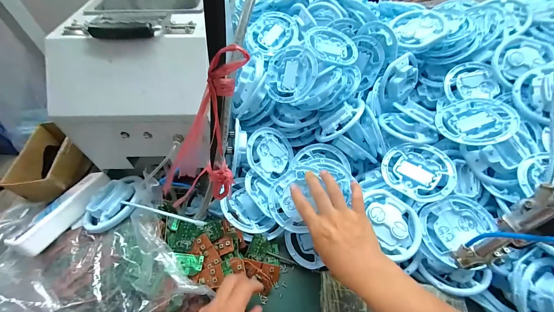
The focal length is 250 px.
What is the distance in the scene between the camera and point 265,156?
0.45 metres

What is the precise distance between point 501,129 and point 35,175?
79.3 cm

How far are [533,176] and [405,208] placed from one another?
17.7cm

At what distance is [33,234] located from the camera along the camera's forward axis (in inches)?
14.06

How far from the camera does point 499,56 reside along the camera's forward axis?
447 mm

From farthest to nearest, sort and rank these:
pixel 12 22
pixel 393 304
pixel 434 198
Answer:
1. pixel 12 22
2. pixel 434 198
3. pixel 393 304

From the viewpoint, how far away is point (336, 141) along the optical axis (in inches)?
17.85

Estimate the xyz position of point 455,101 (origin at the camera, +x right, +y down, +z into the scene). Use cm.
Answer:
(32.6, -10.0, 44.9)

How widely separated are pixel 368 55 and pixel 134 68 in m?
0.41

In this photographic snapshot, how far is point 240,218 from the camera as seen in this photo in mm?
405

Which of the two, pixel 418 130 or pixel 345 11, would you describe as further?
pixel 345 11

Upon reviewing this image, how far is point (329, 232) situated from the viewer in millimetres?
314

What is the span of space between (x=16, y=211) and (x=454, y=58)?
2.655 ft

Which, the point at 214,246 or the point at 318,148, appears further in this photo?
the point at 318,148

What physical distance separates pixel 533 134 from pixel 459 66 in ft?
0.55

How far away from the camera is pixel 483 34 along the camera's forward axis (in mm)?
456

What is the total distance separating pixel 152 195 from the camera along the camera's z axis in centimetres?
39.1

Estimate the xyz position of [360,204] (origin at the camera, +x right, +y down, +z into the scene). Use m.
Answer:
(0.114, 0.066, 0.335)

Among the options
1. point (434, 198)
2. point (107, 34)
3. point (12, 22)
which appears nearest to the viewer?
point (107, 34)

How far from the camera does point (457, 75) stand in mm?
462

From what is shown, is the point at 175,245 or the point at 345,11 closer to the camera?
the point at 175,245

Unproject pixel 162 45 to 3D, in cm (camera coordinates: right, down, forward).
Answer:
(-15.2, -14.7, 32.7)

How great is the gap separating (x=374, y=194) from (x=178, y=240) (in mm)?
319
